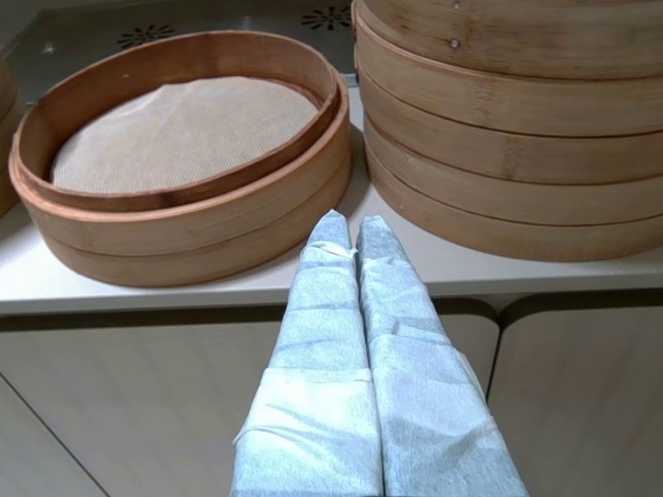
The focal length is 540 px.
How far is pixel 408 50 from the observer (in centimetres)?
32.3

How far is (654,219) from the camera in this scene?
35.2 centimetres

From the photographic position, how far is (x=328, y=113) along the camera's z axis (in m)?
0.393

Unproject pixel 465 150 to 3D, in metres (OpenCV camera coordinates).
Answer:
(0.082, -0.060, 0.335)

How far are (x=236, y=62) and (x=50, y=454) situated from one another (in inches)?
18.09

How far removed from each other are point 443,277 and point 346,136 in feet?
0.420

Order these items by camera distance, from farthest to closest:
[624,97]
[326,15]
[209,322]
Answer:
[326,15], [209,322], [624,97]

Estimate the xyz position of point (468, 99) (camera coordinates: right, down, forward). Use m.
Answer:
(0.078, -0.085, 0.312)

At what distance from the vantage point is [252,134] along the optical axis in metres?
0.452

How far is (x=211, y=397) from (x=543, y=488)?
37.4cm

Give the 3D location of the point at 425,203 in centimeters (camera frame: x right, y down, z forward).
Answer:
(6.5, -3.1, 38.2)

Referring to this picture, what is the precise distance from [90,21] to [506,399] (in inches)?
30.29

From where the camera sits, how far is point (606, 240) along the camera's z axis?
1.170 ft

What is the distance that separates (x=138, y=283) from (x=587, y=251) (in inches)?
12.24

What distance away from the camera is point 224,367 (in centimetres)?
43.8

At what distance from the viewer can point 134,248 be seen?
36.3 cm

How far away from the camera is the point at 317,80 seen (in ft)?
1.562

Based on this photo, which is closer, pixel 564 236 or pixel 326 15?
pixel 564 236

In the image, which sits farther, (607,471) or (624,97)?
(607,471)

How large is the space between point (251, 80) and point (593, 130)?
321 millimetres

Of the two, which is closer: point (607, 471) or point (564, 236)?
point (564, 236)

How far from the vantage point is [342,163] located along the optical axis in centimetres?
41.1

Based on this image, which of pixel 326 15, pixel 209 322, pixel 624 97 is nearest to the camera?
pixel 624 97
